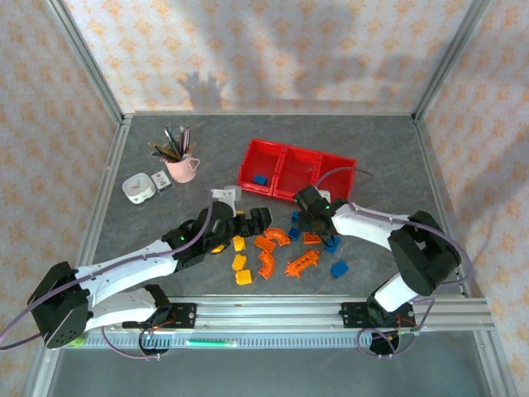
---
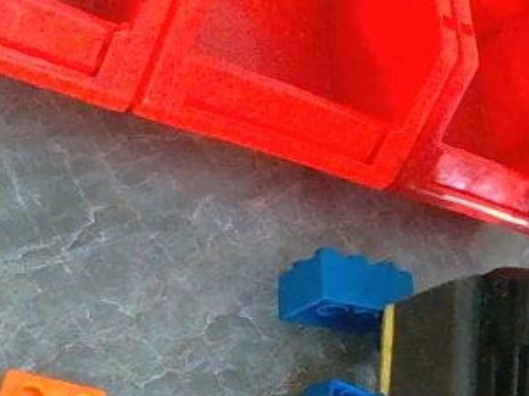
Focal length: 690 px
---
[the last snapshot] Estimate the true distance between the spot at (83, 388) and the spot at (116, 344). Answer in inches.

The distance is about 0.9 inches.

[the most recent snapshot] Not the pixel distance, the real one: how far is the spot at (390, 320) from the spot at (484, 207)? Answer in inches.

I'd say 4.3 inches.

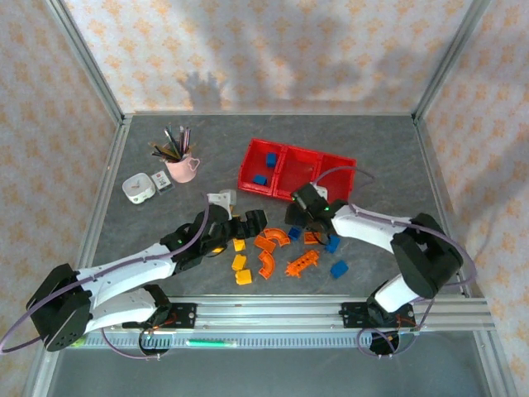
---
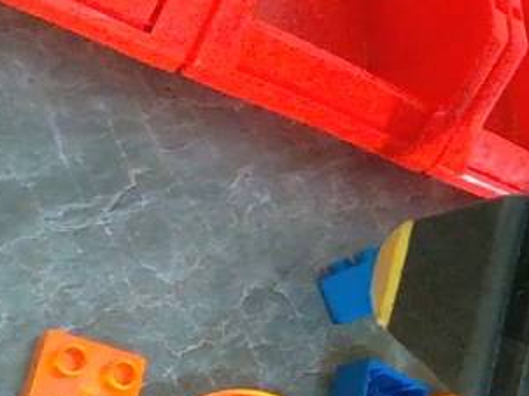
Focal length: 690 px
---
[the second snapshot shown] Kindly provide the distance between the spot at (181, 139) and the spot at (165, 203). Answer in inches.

roughly 1.3 inches

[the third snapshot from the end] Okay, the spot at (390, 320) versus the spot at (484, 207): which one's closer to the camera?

It's the spot at (390, 320).

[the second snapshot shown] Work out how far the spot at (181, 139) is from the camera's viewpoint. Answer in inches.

The spot at (181, 139) sits about 11.5 inches away.

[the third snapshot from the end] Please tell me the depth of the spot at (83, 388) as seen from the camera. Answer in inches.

It's roughly 8.7 inches from the lens.

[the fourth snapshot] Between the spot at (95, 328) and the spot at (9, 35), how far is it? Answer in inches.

Looks like 4.1 inches.

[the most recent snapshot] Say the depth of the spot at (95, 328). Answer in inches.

Around 8.7 inches.

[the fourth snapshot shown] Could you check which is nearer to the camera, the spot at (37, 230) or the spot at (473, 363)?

The spot at (473, 363) is nearer.

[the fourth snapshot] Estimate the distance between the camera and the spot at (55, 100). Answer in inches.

Close to 9.5 inches.

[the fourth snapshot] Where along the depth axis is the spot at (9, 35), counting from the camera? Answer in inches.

9.5 inches, roughly.

